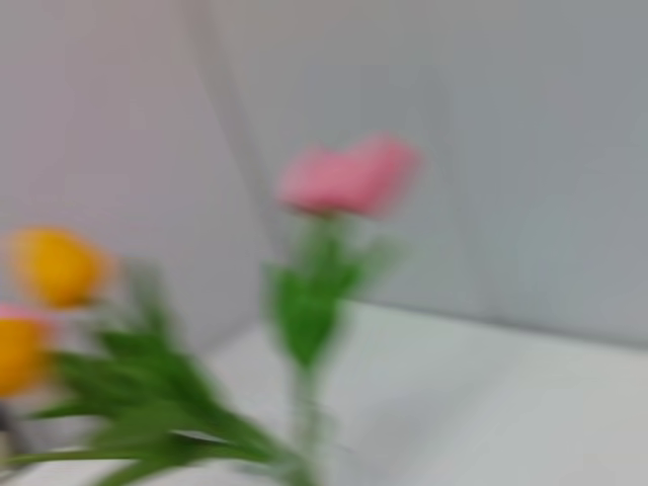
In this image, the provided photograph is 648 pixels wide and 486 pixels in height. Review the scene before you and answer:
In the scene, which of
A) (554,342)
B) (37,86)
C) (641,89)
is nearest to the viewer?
(641,89)

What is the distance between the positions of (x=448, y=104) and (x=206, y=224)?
396 mm

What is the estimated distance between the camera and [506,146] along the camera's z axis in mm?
575

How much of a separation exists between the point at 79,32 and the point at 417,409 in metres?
0.60

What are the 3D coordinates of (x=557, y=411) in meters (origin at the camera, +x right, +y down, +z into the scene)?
(0.202, 0.141, 0.513)

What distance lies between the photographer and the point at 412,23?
600mm

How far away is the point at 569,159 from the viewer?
0.53 meters

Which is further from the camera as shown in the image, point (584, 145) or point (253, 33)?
point (253, 33)

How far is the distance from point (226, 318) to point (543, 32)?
1.851ft

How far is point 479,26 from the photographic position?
21.71 inches

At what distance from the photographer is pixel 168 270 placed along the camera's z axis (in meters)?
0.85

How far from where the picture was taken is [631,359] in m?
0.54

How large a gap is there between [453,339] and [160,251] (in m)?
0.41

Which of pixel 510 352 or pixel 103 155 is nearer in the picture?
pixel 510 352

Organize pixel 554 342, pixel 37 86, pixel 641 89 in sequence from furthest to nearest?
pixel 37 86
pixel 554 342
pixel 641 89

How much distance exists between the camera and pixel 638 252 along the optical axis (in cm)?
52.3

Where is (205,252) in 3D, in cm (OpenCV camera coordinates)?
(-14.2, 2.2, 86.9)

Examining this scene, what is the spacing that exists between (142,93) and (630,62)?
0.58 metres

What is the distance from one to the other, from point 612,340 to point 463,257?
6.40 inches

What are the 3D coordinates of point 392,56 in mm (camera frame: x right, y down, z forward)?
(85, -181, 631)

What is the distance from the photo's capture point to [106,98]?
803 mm

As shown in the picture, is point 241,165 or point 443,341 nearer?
point 443,341

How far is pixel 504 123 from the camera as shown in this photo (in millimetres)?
567
